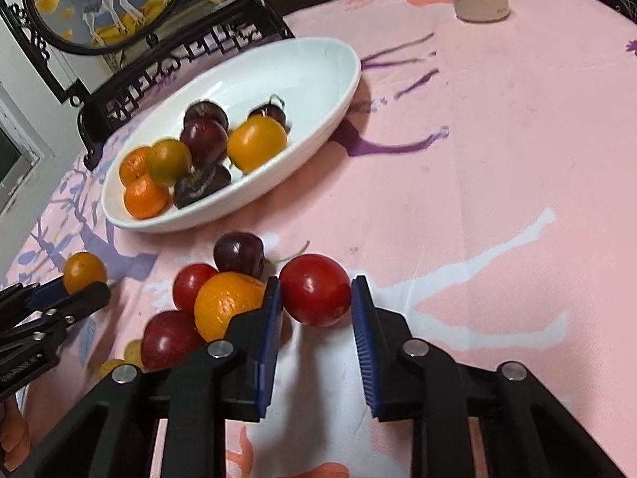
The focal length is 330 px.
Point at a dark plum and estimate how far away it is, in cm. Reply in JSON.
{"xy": [239, 254], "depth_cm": 15.5}
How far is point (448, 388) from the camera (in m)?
0.060
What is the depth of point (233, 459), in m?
0.107
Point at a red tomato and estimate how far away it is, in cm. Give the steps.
Pixel: (315, 289)
Endpoints: (310, 253), (322, 326)
Span in the image = √((322 - 310)² + (326 - 253)²) = 74 px
Physical span ≈ 2.9 cm
Depth = focal length · physical span / span in the image = 330 · 2.9 / 74 = 12.9 cm
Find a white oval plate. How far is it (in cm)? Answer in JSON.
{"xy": [324, 79], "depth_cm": 27.7}
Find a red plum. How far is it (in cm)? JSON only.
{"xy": [169, 338], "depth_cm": 12.9}
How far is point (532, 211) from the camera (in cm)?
13.2
